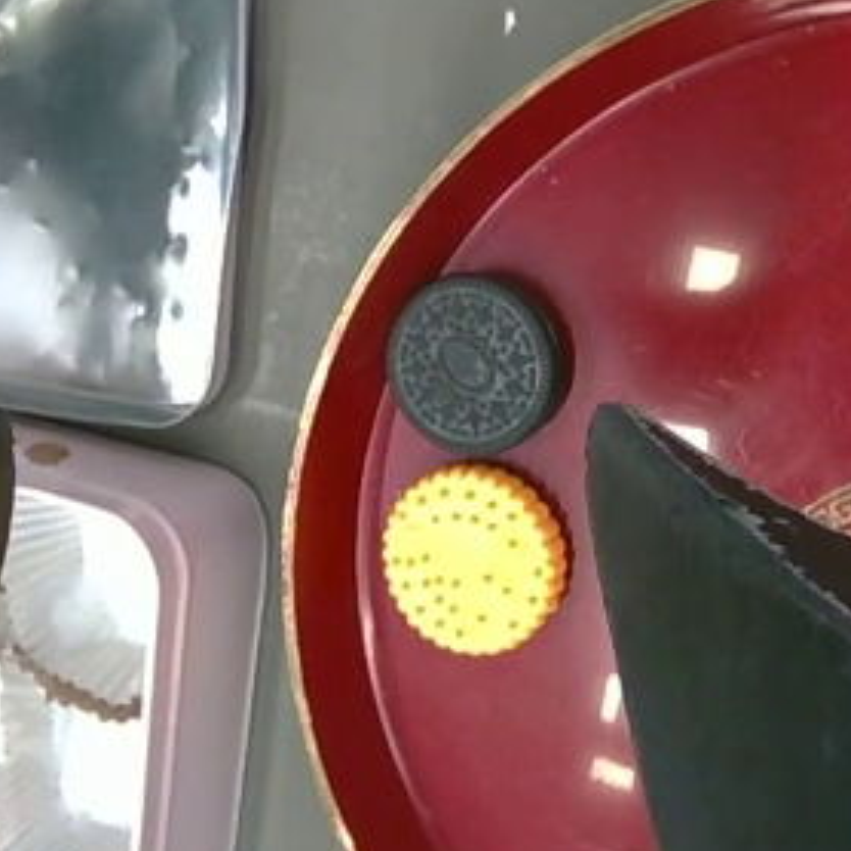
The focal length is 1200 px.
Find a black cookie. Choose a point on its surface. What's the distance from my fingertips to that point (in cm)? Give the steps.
Where the fingertips would meet: pixel (297, 430), depth ≈ 14.9 cm
Black cookie: pixel (472, 359), depth ≈ 29.9 cm
Forward = object depth - fingertip depth = 29.9 - 14.9 = 15.0 cm
Right of the fingertips ≈ 4.0 cm
Down from the fingertips ≈ 0.3 cm
Distance = sqrt(forward^2 + right^2 + down^2) = sqrt(15.0^2 + 4.0^2 + 0.3^2) = 15.5 cm
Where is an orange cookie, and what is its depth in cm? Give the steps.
Pixel: (472, 558)
Edges: (405, 491), (539, 625)
Size in pixels = sqrt((539 - 405)^2 + (625 - 491)^2) = 190 px
Actual size ≈ 4.7 cm
Depth = focal length * actual size / size in pixels = 1200 * 4.7 / 190 = 29.7 cm
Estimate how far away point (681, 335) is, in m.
0.290
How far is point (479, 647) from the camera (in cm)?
30.4
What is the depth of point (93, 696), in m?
0.340
